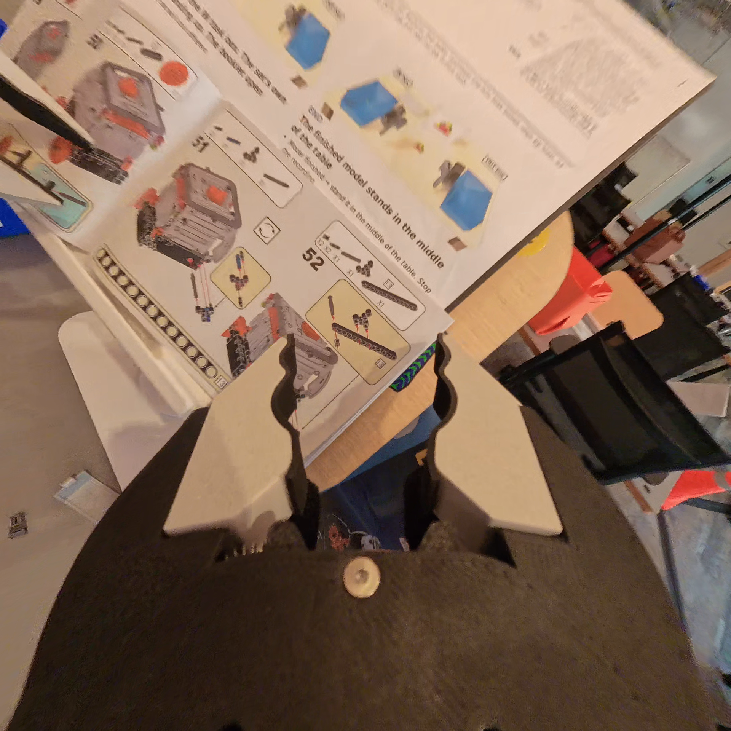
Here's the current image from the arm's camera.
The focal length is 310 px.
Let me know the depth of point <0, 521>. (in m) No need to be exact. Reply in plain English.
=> From where the picture was taken, point <0, 521> is about 0.23 m away.
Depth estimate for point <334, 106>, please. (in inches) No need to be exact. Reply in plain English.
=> From the viewpoint of this photo, point <334, 106> is 7 in away.
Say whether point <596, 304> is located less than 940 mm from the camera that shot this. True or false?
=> False.
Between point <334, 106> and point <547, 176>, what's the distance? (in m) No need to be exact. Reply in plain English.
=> The distance separating point <334, 106> and point <547, 176> is roughly 0.13 m.
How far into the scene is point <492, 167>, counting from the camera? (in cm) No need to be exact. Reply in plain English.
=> Measured from the camera, point <492, 167> is 17 cm away.
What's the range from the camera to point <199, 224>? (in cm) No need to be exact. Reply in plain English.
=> Point <199, 224> sits 18 cm from the camera.
